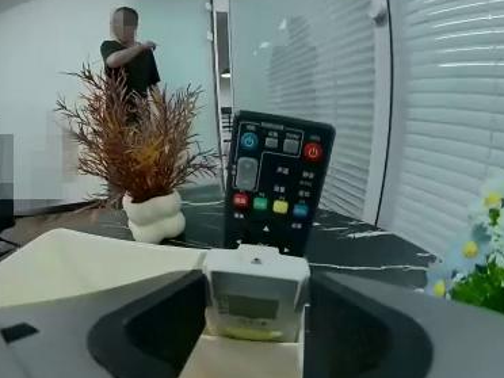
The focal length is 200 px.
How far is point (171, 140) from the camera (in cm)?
26.6
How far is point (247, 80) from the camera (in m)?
0.974
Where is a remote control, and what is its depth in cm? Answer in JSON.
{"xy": [279, 155], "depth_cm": 9.5}
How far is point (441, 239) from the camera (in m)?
0.250
